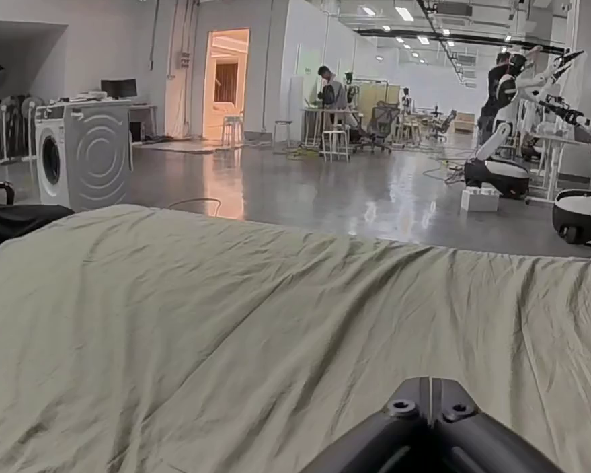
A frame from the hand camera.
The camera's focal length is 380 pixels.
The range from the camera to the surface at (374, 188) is 4.10 metres.
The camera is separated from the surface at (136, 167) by 5.32 metres.
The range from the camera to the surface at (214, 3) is 6.99 metres.
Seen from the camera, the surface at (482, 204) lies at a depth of 3.07 metres.
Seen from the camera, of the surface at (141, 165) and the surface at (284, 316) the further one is the surface at (141, 165).
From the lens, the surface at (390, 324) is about 0.61 metres away.
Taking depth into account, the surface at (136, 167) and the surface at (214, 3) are 4.05 metres apart.
